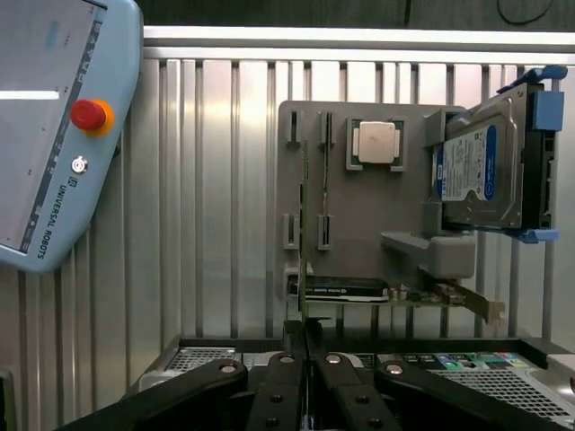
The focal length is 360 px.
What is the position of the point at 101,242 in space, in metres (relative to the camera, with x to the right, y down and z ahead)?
(-0.207, 0.026, 0.393)

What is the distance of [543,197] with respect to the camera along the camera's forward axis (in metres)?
0.241

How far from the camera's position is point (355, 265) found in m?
0.390

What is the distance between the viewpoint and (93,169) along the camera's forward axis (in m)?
0.350

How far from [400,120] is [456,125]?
6.1cm

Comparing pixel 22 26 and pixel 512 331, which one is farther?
pixel 512 331

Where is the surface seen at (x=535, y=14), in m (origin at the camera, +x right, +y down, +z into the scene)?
(0.885, -0.731, 1.248)

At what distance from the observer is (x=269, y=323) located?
0.399 meters

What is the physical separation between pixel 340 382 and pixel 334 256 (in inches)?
11.70

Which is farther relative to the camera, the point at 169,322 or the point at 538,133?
the point at 169,322

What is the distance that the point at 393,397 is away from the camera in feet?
0.312

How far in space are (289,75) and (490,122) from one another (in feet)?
0.693

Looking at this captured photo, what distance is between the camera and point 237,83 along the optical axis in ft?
1.286

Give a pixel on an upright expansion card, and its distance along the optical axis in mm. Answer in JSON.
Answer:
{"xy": [358, 289], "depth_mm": 318}

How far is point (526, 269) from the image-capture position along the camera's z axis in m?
0.400

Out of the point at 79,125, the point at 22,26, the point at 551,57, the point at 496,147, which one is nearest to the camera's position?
the point at 496,147

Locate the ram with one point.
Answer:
(304, 224)

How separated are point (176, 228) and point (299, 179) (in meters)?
0.147

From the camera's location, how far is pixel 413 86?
397mm

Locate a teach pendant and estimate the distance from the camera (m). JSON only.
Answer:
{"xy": [53, 136], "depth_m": 0.354}
